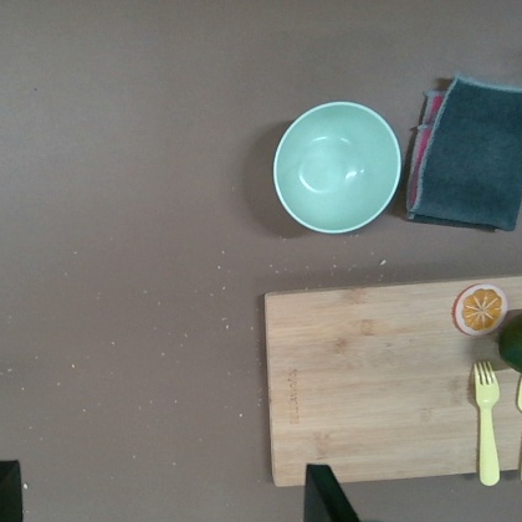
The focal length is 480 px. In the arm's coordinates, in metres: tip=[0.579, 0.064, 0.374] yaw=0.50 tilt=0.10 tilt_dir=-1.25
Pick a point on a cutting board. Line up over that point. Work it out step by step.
Cutting board: pixel (372, 397)
Spot straight below the gripper: (192, 282)
Offset right in the picture ≈ 0.203 m
Offset up in the picture ≈ -0.133 m
Picture right, in the arm's axes = (cos(yaw), sin(yaw)) = (cos(0.50), sin(0.50)) = (0.878, 0.479)
Picture up, in the arm's axes = (-sin(yaw), cos(yaw)) = (-0.479, 0.878)
Move = offset right · picture right + offset up · picture up = 0.203 · (0.878, 0.479) + (-0.133) · (-0.479, 0.878) = (0.242, -0.020) m
Goal = tip + move = (0.579, 0.064) + (0.242, -0.020) = (0.821, 0.044) m
Length of the move = √(0.242² + (-0.020)²) = 0.243 m
Lined up before the move (within 0.02 m)? 0.243 ≥ 0.02, so no
